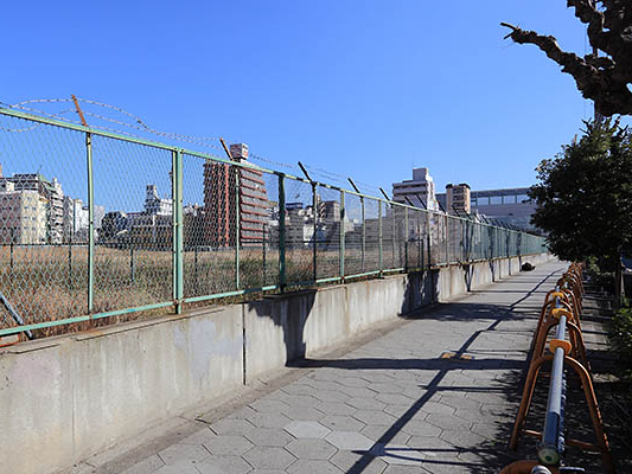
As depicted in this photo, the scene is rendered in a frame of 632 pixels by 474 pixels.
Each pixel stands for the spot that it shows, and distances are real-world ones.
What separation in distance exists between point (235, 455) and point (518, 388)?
3.45 m

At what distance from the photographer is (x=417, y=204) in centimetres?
1633

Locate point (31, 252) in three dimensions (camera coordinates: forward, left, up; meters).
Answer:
(3.22, 2.08, -0.12)

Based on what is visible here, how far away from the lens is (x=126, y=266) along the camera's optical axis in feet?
13.1

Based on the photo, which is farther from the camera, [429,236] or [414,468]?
[429,236]

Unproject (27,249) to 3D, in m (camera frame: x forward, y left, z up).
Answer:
(3.21, 2.10, -0.09)

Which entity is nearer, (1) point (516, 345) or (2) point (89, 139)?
(2) point (89, 139)

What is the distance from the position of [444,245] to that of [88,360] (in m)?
13.1

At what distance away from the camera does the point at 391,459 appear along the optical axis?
11.1 ft

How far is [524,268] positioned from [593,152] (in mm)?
22534

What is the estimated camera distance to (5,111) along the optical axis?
304 cm

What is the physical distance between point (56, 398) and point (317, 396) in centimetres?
259

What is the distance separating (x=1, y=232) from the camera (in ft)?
9.95

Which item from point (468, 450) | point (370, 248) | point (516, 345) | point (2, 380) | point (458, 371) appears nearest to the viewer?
point (2, 380)

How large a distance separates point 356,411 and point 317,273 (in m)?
3.32

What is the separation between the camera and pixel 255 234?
19.3ft

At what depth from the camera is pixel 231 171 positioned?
5.46 m

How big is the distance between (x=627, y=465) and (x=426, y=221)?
10424 millimetres

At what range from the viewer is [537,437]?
12.2 ft

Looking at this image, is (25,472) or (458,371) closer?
(25,472)

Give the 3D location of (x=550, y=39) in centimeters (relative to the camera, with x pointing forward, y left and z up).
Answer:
(849, -437, 368)

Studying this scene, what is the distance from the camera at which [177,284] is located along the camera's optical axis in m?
4.49

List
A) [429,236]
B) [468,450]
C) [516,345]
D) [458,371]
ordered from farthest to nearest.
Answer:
[429,236] > [516,345] > [458,371] > [468,450]
